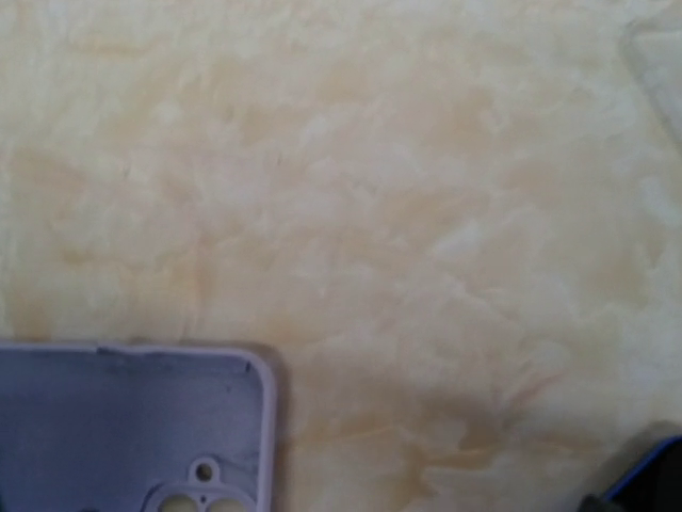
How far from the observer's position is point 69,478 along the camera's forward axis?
184mm

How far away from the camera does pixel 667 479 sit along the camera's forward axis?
15.1 cm

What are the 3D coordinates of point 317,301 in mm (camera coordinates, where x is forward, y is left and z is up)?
(205, 7, -17)

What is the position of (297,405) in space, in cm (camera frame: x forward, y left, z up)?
(18.9, 1.3, -5.3)

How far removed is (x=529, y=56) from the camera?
0.801 ft

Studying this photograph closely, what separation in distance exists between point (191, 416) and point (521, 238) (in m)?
0.142

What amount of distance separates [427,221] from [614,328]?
8.2cm

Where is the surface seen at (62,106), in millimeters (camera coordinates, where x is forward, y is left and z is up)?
(271, 149, 82)

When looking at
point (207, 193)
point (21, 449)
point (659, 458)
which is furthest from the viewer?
point (207, 193)

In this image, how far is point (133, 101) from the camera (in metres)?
0.264

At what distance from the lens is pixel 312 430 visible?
0.185 metres

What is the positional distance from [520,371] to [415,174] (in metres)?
0.090

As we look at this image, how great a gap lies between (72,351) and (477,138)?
19.2 centimetres

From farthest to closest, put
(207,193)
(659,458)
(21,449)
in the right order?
(207,193)
(21,449)
(659,458)

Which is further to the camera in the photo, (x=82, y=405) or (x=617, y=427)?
(x=82, y=405)

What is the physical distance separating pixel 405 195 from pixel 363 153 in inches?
1.10

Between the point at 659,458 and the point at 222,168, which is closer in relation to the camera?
the point at 659,458

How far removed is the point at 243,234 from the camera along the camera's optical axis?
0.222 m

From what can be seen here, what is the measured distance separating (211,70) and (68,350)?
15.2 centimetres

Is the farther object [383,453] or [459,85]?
[459,85]

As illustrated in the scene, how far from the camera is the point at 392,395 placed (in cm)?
18.6

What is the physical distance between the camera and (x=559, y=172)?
0.708 feet

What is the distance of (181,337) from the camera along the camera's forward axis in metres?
0.206
